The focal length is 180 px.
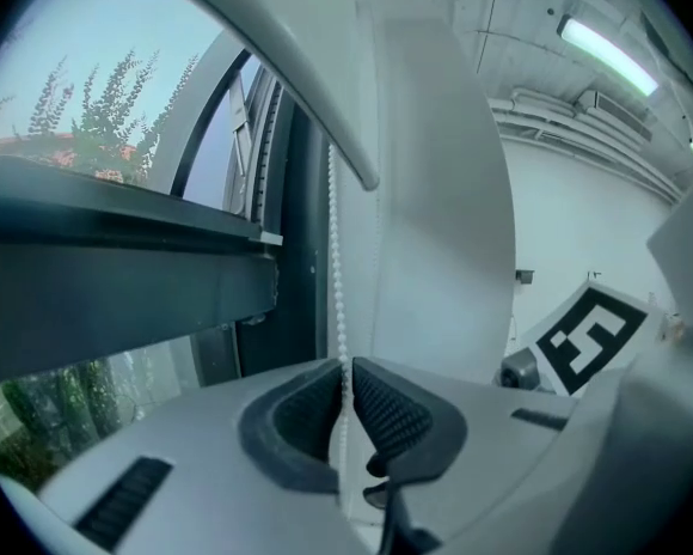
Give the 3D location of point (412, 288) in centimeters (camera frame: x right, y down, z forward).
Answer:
(7.8, 1.4, 20.3)

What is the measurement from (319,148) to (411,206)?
0.433 feet

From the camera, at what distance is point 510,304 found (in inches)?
6.51

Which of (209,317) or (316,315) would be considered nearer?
(209,317)

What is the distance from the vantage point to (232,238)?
137 millimetres

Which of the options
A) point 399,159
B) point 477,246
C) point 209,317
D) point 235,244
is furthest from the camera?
point 399,159

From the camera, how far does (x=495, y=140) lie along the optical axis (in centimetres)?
15.2

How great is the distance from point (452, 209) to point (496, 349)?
0.586 feet

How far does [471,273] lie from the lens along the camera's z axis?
0.179 m

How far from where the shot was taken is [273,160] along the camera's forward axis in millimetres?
161

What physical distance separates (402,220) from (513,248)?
0.136 m

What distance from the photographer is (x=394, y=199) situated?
0.202 m

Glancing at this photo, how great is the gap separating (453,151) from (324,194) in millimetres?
171

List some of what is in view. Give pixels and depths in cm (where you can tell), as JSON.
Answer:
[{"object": "thin white beaded cord", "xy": [336, 255]}, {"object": "pale white fabric panel", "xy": [442, 207], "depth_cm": 18.4}]

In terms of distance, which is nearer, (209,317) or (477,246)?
(209,317)

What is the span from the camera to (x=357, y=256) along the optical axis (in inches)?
8.70

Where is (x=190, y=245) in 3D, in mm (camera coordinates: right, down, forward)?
(-114, -22, 106)

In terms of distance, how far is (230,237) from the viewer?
0.433ft
